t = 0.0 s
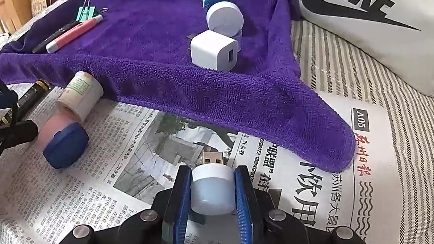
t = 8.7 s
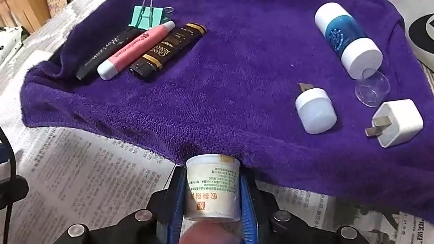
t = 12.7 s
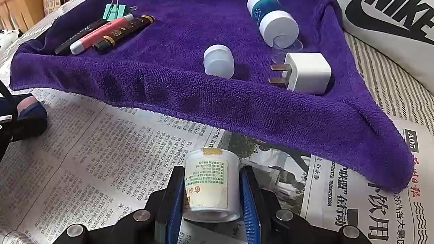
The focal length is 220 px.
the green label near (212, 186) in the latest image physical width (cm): 1.9
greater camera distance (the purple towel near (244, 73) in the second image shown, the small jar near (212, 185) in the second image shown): purple towel
